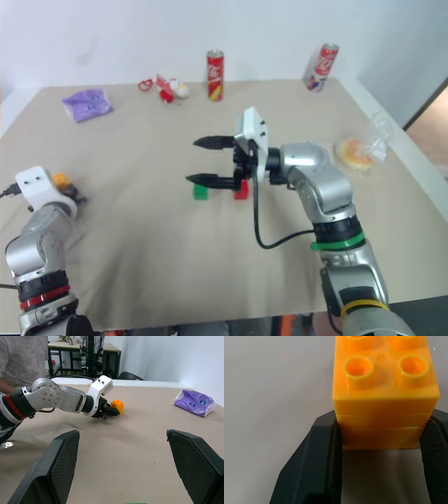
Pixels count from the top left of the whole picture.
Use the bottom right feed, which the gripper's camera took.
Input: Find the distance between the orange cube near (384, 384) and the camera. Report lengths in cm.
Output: 7.1
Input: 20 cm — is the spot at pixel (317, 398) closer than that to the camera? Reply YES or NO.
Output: YES
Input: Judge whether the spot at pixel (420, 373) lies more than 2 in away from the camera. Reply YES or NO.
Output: YES
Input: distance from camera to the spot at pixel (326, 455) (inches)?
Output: 2.7
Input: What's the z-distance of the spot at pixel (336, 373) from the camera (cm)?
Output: 7.6
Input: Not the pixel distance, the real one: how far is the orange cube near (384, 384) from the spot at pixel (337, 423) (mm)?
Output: 22
